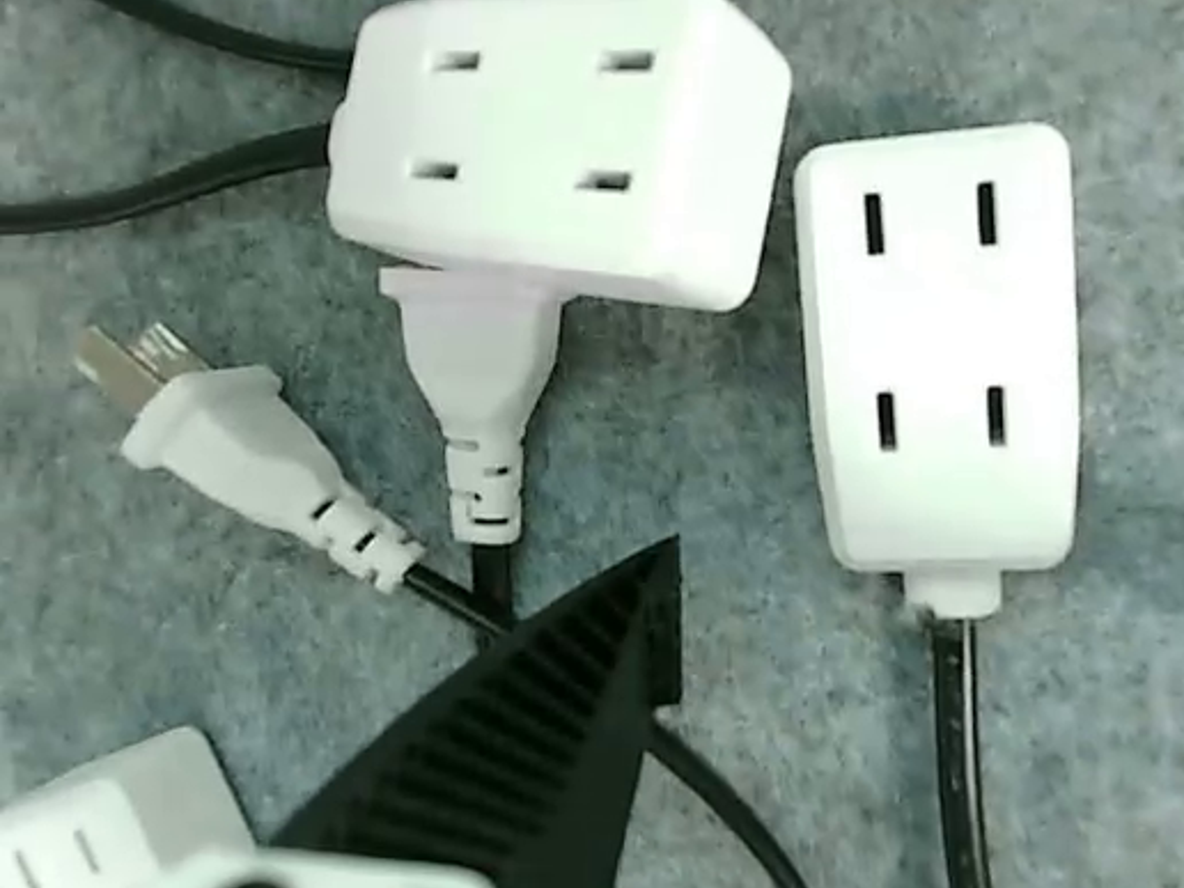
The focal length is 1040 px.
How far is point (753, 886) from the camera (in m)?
0.14
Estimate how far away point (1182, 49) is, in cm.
11.8
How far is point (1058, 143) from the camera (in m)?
0.11
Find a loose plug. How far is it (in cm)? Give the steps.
Position in the image: (219, 439)
Edges: (223, 505), (282, 388)
Span in the image = √((282 − 223)² + (505 − 388)²) = 131 px
Real span ≈ 1.8 cm
Depth = focal length × real span ÷ span in the image = 1040 × 1.8 ÷ 131 = 14.3 cm
